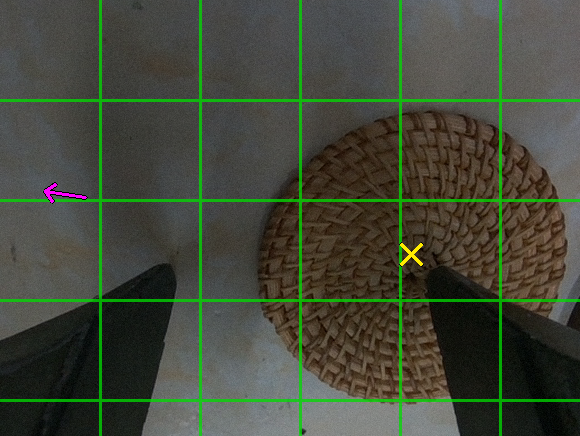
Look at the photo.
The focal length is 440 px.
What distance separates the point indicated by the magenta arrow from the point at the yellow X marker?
About 12.4 cm.
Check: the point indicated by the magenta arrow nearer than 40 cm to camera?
Yes.
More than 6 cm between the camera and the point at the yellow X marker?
Yes.
